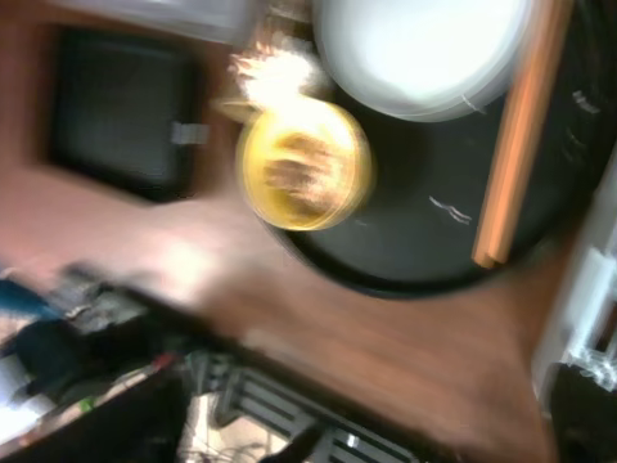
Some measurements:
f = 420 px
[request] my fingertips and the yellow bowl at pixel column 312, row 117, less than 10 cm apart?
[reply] no
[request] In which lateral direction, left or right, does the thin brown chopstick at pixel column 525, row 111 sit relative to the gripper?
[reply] right
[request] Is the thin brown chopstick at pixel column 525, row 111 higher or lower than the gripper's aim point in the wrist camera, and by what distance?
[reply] up: 1.8 cm
